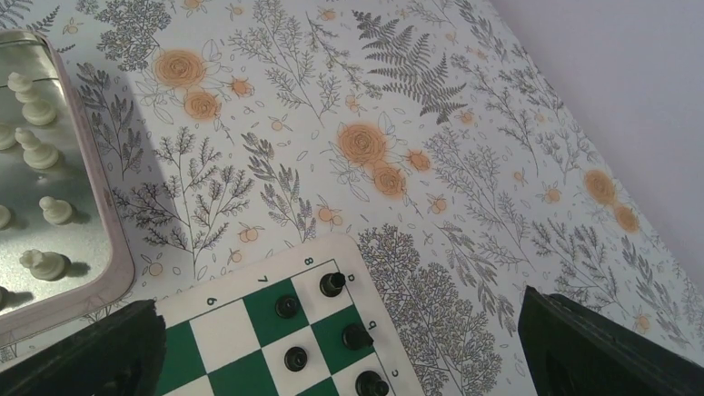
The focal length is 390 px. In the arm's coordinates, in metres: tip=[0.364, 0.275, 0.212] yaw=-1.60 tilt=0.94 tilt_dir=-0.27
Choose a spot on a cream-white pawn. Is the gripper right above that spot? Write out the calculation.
Cream-white pawn: pixel (39, 155)
Where the gripper would land: (265, 353)
Offset right in the image ≈ -0.169 m
Offset up in the image ≈ 0.122 m
Image right, in the arm's axes = (cos(yaw), sin(yaw)) = (cos(-1.60), sin(-1.60)) = (-0.029, -1.000)
Image up, in the arm's axes = (-sin(yaw), cos(yaw)) = (1.000, -0.029)
Move = offset right × image right + offset up × image up = -0.169 × (-0.029, -1.000) + 0.122 × (1.000, -0.029) = (0.127, 0.165) m
Goal = tip + move = (0.364, 0.275) + (0.127, 0.165) = (0.491, 0.440) m
Distance to move = √(0.127² + 0.165²) = 0.208 m
Lined up (within 0.02 m)? 0.208 ≥ 0.02, so no
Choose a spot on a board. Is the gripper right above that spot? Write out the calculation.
Board: pixel (229, 336)
Where the gripper would land: (265, 353)
Offset right in the image ≈ -0.025 m
Offset up in the image ≈ 0.010 m
Image right, in the arm's axes = (cos(yaw), sin(yaw)) = (cos(-1.60), sin(-1.60)) = (-0.029, -1.000)
Image up, in the arm's axes = (-sin(yaw), cos(yaw)) = (1.000, -0.029)
Move = offset right × image right + offset up × image up = -0.025 × (-0.029, -1.000) + 0.010 × (1.000, -0.029) = (0.011, 0.025) m
Goal = tip + move = (0.364, 0.275) + (0.011, 0.025) = (0.375, 0.300) m
Distance to move = √(0.011² + 0.025²) = 0.027 m
Lined up (within 0.02 m)? 0.027 ≥ 0.02, so no
